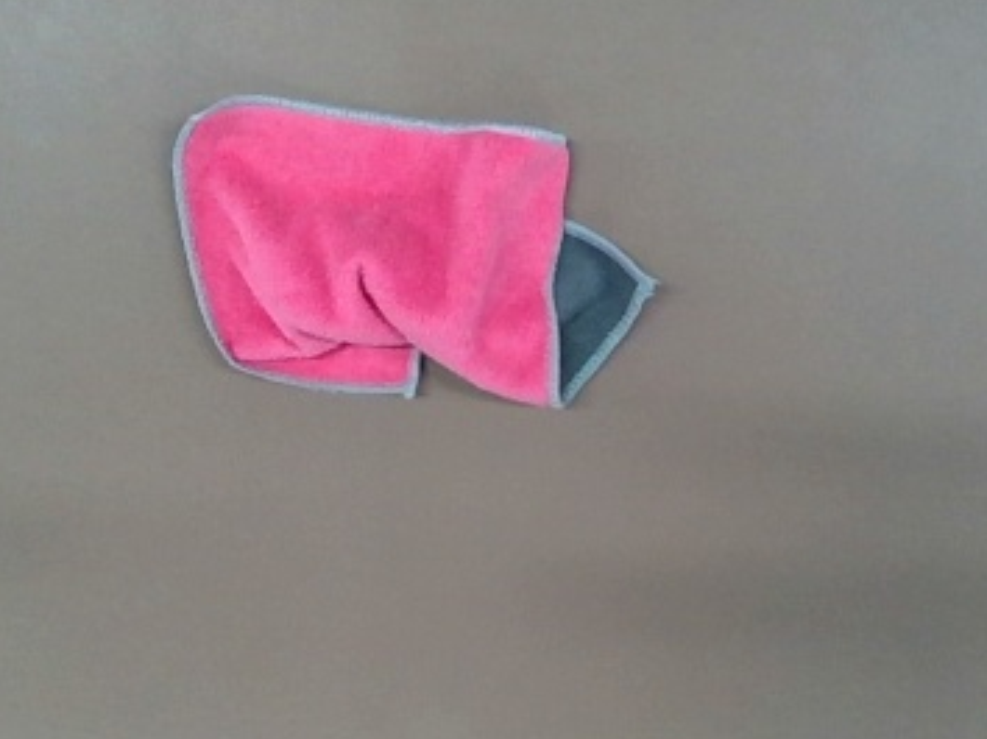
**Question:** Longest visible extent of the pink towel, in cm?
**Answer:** 24.2 centimeters.

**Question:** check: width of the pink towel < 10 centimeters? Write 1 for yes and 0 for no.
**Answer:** 0

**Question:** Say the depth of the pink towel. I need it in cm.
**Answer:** 54.4 centimeters.

